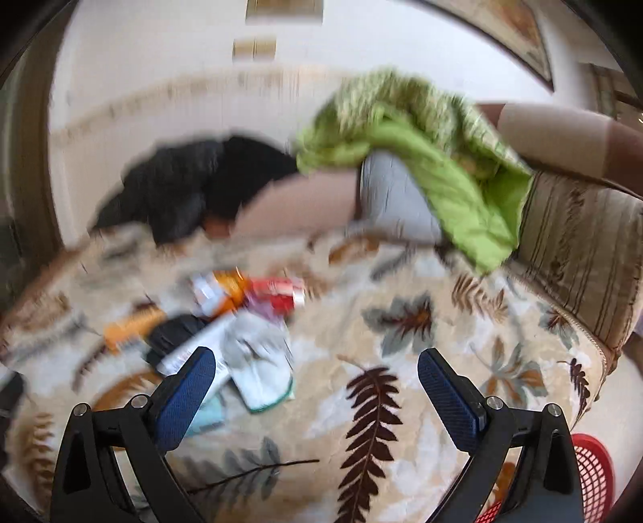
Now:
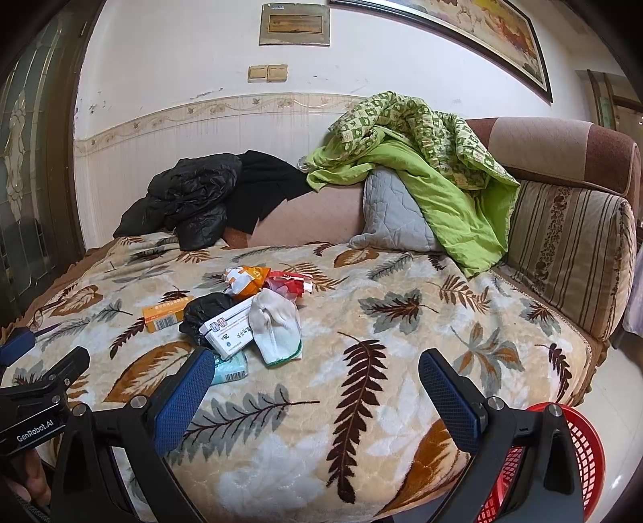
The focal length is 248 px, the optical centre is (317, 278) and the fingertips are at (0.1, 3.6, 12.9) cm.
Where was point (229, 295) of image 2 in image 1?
[199, 318]
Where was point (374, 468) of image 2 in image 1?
out of view
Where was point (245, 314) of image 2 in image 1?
[219, 343]
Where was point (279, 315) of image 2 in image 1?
[262, 347]
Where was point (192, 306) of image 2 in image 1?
[155, 333]
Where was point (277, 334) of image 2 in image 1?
[261, 370]
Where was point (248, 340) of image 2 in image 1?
[224, 378]
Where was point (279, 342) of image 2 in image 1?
[263, 380]
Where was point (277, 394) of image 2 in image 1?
[264, 452]
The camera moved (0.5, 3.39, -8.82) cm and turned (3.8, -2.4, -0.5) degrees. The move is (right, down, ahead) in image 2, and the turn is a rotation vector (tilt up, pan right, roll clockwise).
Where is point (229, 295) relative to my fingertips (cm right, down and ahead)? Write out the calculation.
Match in image 1: (199, 318)
Lens distortion: small
Without the rotation = (199, 318) rotated by (-3.8, 2.4, 0.5) degrees = (210, 333)
Disparity in y = 333 - 295 = 38 px
Pixels from centre = 333 - 278 = 55 px
Depth = (focal length · move down - pixels from centre · move ahead) / disparity = (248 · 3.39 - 55 · (-8.82)) / 38 = (840.72 - (-485.1)) / 38 = 1325.82 / 38 = 34.9 cm
Right of the camera ≈ -13.0 cm
Down from the camera ≈ 2.5 cm
From the fingertips = (right, down, depth) - fingertips = (-13.0, 2.5, 34.9) - (0.1, 3.6, 12.9) = (-13.1, -1.1, 22.0) cm
Between the fingers? no
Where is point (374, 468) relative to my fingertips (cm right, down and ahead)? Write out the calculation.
Match in image 1: out of view, so can't triangulate
Depth by eye ≈ 18.4 cm
Right of the camera ≈ 5.6 cm
Down from the camera ≈ 18.6 cm
From the fingertips = (right, down, depth) - fingertips = (5.6, 18.6, 18.4) - (0.1, 3.6, 12.9) = (5.5, 15.0, 5.5) cm
Between the fingers? no
